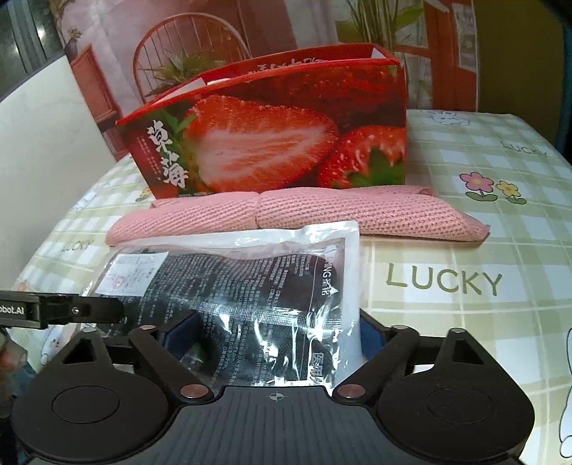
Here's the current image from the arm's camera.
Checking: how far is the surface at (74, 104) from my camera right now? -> Roughly 81.2 cm.
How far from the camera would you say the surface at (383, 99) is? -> Roughly 17.7 cm.
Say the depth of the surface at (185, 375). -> Roughly 6.3 cm.
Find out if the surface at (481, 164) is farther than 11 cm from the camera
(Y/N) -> Y.
